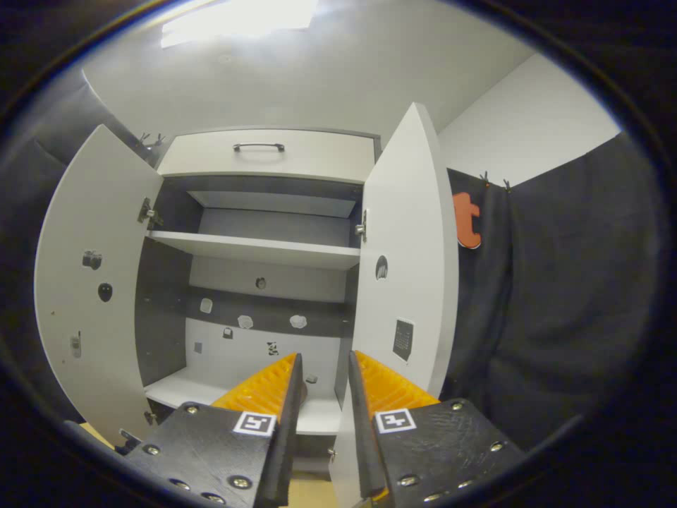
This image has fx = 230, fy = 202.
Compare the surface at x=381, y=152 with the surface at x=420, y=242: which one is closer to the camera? surface at x=420, y=242
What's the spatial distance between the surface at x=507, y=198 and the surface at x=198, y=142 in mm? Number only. 1411
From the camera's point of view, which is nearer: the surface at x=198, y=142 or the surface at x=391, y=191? surface at x=391, y=191
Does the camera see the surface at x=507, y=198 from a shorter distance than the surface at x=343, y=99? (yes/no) Yes
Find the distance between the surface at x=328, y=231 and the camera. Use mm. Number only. 673
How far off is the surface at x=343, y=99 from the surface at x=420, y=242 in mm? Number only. 1742
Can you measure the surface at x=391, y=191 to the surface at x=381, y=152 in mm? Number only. 270
